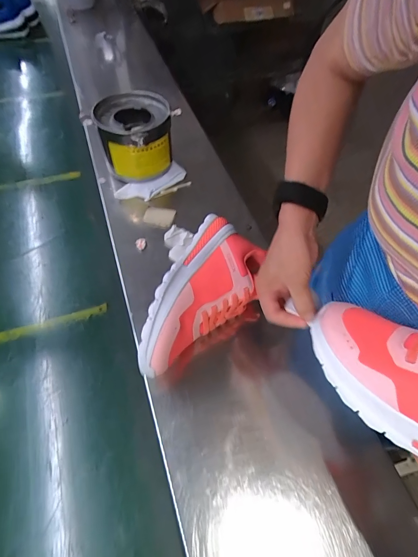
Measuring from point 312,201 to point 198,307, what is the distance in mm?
189

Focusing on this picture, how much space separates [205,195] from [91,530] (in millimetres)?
546

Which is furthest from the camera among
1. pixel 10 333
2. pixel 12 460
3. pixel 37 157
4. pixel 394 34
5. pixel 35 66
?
pixel 35 66

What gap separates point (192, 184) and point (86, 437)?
0.481 m

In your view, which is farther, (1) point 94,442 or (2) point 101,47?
(2) point 101,47

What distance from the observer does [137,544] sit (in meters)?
0.359

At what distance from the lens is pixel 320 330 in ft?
1.073

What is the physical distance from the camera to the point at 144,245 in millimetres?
550

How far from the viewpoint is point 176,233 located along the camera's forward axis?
1.831 feet

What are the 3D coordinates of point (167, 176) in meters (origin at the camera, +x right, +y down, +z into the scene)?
(-0.085, -0.210, 0.642)

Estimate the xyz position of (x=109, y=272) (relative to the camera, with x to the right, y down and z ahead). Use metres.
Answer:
(-0.176, -0.010, 0.552)

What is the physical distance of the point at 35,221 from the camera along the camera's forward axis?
0.604 m

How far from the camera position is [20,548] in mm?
352

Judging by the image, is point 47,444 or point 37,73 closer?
point 47,444

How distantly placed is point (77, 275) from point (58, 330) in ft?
0.323

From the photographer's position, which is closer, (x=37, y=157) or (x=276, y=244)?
(x=276, y=244)

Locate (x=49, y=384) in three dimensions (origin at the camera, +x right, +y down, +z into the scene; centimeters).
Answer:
(-22.5, 15.0, 44.2)

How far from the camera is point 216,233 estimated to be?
468mm

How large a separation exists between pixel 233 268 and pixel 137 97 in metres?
0.422

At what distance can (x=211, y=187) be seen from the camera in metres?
0.636

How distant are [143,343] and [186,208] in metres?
0.321

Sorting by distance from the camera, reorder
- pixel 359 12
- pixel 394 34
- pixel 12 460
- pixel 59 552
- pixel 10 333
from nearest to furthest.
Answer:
pixel 394 34
pixel 359 12
pixel 59 552
pixel 12 460
pixel 10 333

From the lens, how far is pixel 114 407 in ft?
1.418
